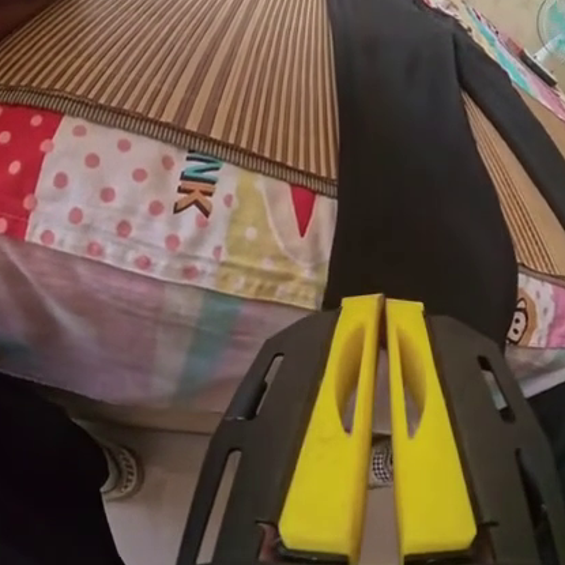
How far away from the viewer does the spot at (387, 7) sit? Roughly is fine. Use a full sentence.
Along the camera's viewing axis, the spot at (387, 7) is 0.81 m out.
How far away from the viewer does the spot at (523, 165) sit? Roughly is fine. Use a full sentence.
Along the camera's viewing axis, the spot at (523, 165) is 0.73 m out.
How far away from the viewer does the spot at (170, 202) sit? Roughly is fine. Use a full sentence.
Along the camera's viewing axis, the spot at (170, 202) is 0.33 m out.
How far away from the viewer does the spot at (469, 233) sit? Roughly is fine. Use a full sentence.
Along the camera's viewing axis, the spot at (469, 233) is 0.46 m out.
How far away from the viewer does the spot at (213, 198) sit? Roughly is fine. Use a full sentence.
Along the camera's viewing axis, the spot at (213, 198) is 0.34 m out.
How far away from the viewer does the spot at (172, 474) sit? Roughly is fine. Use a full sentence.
Along the camera's viewing axis, the spot at (172, 474) is 0.99 m out.
